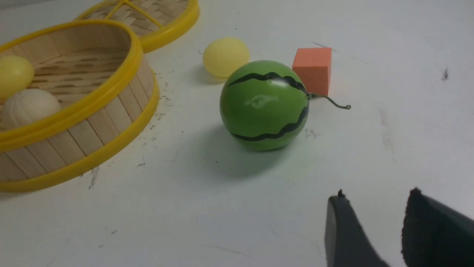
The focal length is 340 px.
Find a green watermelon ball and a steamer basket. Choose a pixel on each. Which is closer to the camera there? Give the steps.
Green watermelon ball: pixel (264, 105), depth ≈ 25.5 cm
Steamer basket: pixel (74, 113), depth ≈ 29.3 cm
Compare the depths: 25.5 < 29.3
Answer: green watermelon ball
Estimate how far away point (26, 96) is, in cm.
32.2
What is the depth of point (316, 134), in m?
0.309
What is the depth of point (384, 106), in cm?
32.0
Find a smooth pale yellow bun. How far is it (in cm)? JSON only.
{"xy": [13, 74], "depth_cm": 38.4}
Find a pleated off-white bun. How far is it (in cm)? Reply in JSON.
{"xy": [28, 108], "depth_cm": 31.8}
